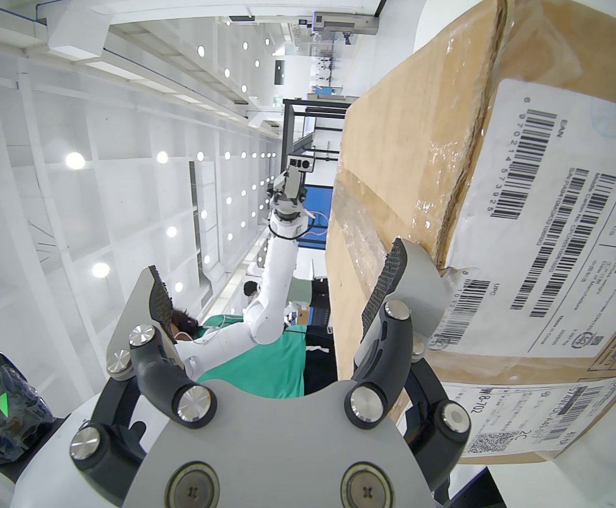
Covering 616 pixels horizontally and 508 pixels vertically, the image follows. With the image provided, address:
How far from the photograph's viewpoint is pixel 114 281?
364.4 centimetres

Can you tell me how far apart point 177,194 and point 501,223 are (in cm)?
528.7

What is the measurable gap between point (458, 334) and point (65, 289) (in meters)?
4.058

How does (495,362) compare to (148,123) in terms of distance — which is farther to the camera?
(148,123)

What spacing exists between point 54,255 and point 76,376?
1641mm

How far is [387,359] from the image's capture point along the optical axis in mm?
68

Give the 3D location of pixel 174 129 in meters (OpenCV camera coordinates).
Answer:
(-2.207, -2.346, 4.422)

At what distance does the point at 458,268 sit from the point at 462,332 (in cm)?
3.6

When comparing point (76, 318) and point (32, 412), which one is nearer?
point (32, 412)

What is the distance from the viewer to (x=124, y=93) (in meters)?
3.397

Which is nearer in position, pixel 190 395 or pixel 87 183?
pixel 190 395

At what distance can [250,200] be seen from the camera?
22.796ft

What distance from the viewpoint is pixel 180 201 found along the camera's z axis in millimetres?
4814

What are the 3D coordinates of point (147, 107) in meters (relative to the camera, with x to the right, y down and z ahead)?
(-2.367, -2.424, 3.814)

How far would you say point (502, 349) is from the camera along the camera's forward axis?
0.112m

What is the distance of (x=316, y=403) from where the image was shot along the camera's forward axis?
6.2cm

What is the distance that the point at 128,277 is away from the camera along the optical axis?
3870 mm

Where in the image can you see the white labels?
[544, 230]
